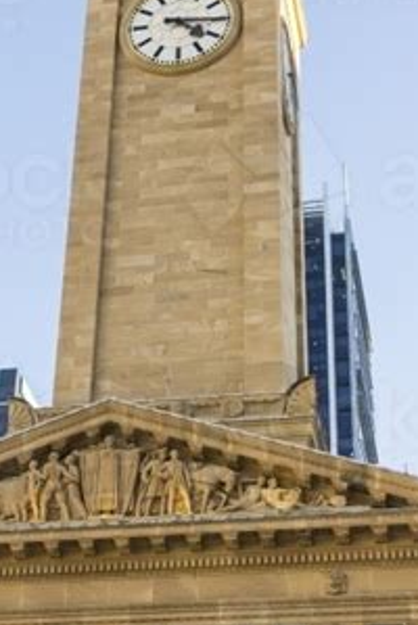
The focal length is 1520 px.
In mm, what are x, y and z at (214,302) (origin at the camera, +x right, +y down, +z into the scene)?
(169, -354, 51341)

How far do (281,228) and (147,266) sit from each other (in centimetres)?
481

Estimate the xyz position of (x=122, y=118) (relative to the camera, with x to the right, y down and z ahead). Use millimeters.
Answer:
(-3210, -7195, 56109)

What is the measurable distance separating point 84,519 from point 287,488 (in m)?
5.35

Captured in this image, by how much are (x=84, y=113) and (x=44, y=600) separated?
22.4 m

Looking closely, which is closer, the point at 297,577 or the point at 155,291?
the point at 297,577

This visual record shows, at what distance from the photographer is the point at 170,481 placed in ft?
132

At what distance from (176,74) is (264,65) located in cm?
347

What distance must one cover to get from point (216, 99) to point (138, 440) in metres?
18.4

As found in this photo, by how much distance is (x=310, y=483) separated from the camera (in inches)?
1549

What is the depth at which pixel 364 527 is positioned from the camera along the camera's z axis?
3812 cm

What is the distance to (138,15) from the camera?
5847 centimetres

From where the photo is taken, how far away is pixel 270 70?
181 feet

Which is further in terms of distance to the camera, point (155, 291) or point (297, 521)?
point (155, 291)

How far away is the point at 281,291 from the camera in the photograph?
50585mm

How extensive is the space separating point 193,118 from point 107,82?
3.81 metres

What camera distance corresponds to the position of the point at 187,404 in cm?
4864

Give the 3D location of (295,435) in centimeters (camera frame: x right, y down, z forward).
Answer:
(263, 376, 4661)

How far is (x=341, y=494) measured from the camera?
127ft

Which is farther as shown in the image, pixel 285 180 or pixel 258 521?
pixel 285 180

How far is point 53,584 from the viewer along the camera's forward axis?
3973 cm
